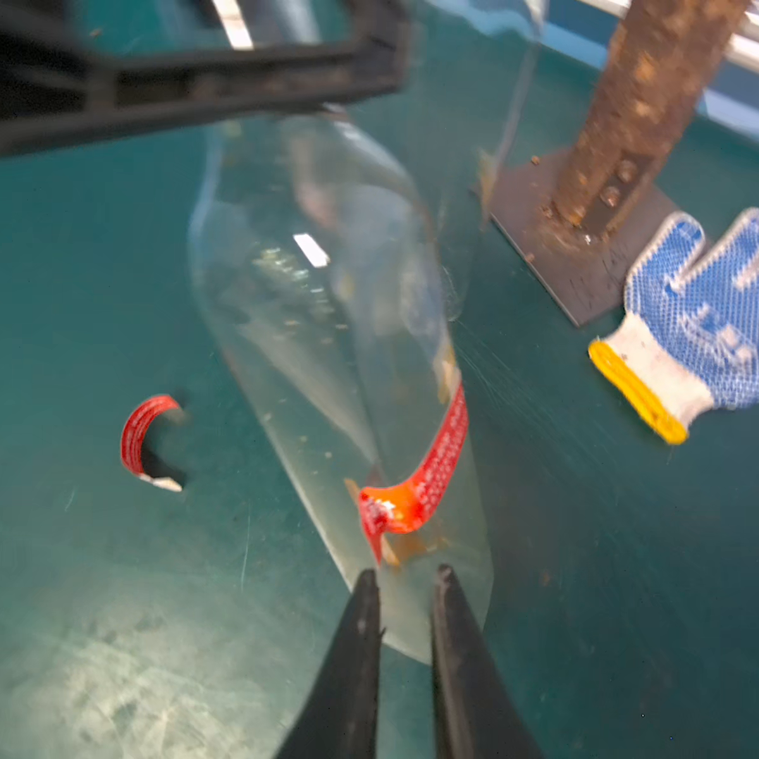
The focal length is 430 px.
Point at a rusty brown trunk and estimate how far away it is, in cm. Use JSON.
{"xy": [668, 43], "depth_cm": 21.3}
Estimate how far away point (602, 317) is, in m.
0.317
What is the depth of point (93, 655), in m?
0.217
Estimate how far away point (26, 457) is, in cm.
25.8
